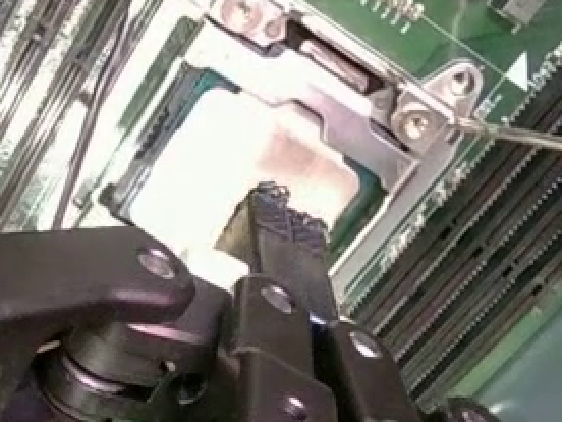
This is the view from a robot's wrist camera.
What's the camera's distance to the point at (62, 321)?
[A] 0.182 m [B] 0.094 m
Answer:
B
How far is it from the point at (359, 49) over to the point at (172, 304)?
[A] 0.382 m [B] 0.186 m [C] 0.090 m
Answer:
C
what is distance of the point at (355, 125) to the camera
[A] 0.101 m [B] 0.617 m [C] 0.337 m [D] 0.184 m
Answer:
D
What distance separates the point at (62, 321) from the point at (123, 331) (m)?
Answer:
0.011 m
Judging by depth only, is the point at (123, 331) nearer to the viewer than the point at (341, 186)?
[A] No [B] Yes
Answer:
B
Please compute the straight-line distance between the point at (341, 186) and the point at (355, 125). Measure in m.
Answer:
0.015 m
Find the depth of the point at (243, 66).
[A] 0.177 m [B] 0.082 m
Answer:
A
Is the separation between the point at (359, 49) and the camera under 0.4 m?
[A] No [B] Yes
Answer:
B
